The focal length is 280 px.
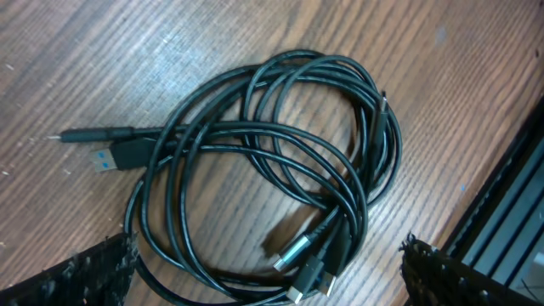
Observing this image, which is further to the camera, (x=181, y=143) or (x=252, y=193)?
(x=252, y=193)

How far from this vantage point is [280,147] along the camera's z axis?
0.599 feet

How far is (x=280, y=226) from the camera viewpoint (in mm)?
188

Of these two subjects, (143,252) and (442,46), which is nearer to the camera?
(143,252)

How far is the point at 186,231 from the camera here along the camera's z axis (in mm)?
160

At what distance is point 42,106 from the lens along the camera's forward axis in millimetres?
150

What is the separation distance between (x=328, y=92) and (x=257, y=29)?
6.1 cm

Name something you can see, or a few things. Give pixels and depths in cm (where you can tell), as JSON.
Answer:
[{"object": "black rail", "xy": [509, 221], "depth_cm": 21.0}, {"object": "cables", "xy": [263, 161]}, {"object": "blue-tipped USB plug", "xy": [105, 157], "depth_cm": 15.7}]

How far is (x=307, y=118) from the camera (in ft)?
0.610

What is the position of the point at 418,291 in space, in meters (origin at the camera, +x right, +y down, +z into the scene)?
(0.045, 0.043, 0.085)

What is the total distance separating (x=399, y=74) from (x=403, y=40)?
0.024 meters

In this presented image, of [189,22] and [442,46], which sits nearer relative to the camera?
[189,22]

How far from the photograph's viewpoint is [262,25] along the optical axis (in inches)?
6.85

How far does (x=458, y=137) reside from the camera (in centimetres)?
21.6

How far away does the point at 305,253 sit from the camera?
0.184 meters

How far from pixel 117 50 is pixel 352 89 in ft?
0.468

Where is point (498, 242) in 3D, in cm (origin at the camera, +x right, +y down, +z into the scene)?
(17.2, 6.8, 20.9)

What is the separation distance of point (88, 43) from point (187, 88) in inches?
2.26
